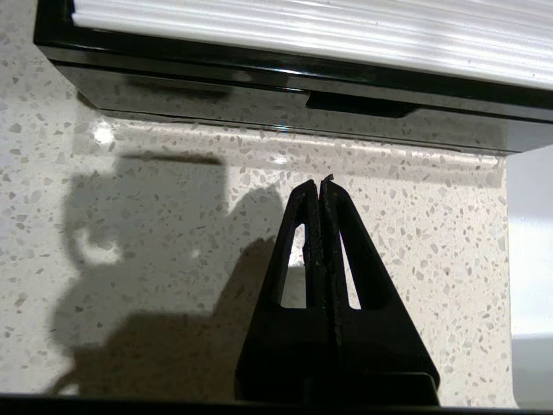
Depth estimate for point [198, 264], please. About 0.178 metres
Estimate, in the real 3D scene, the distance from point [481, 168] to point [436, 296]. About 0.077 metres
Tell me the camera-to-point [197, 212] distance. About 0.181 metres
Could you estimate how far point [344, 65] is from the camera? About 0.128 metres
